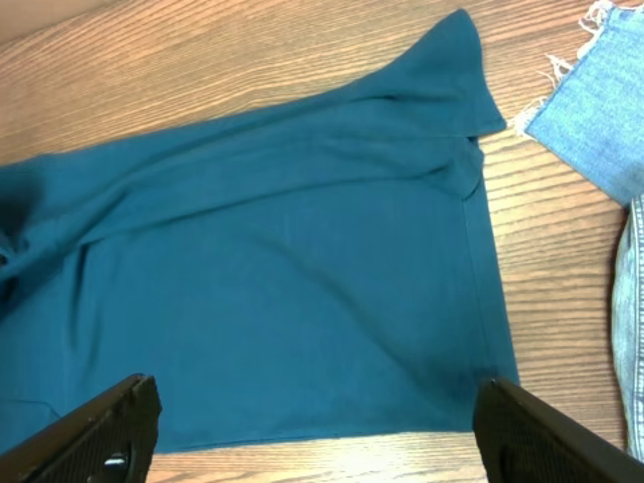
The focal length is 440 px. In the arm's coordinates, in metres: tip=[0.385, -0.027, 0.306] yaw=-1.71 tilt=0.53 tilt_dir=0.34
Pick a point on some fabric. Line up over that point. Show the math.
Fabric: pixel (643, 118)
Going straight down, the gripper lands at: (407, 290)
Error right in the image: about 0.189 m
Error up in the image: about 0.144 m
Image right, in the arm's axes = (cos(yaw), sin(yaw)) = (cos(-1.71), sin(-1.71)) = (-0.139, -0.990)
Image up, in the arm's axes = (-sin(yaw), cos(yaw)) = (0.990, -0.139)
Move = error right * image right + error up * image up = 0.189 * (-0.139, -0.990) + 0.144 * (0.990, -0.139) = (0.116, -0.207) m
Target = tip + move = (0.385, -0.027) + (0.116, -0.207) = (0.501, -0.234) m
Length of the move = sqrt(0.116^2 + (-0.207)^2) = 0.237 m
Already lined up (within 0.02 m)? 0.237 >= 0.02, so no
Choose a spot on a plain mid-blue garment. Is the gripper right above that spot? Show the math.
Plain mid-blue garment: pixel (248, 252)
Going straight down, the gripper lands at: (407, 290)
Error right in the image: about -0.158 m
Error up in the image: about 0.033 m
Image right, in the arm's axes = (cos(yaw), sin(yaw)) = (cos(-1.71), sin(-1.71)) = (-0.139, -0.990)
Image up, in the arm's axes = (-sin(yaw), cos(yaw)) = (0.990, -0.139)
Move = error right * image right + error up * image up = -0.158 * (-0.139, -0.990) + 0.033 * (0.990, -0.139) = (0.055, 0.152) m
Target = tip + move = (0.385, -0.027) + (0.055, 0.152) = (0.440, 0.125) m
Length of the move = sqrt(0.055^2 + 0.152^2) = 0.162 m
Lined up (within 0.02 m)? 0.162 >= 0.02, so no
